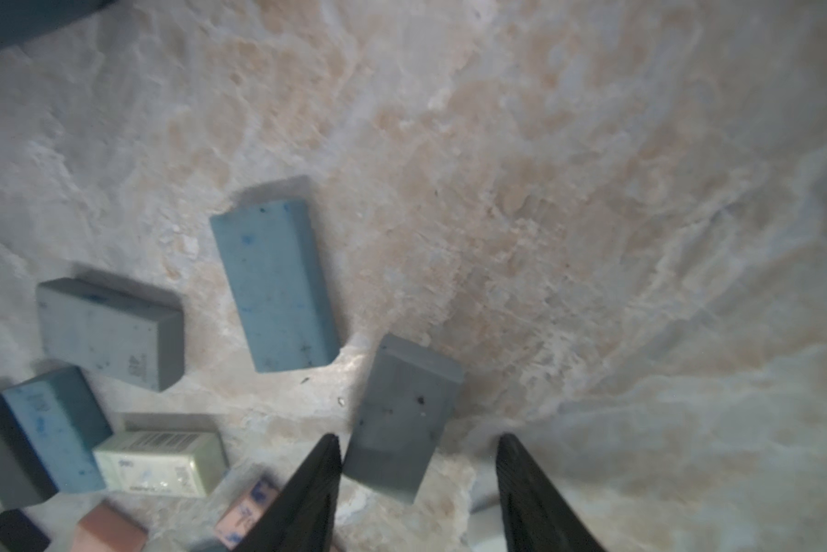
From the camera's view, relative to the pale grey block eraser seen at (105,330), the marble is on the right.
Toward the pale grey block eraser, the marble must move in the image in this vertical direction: down.
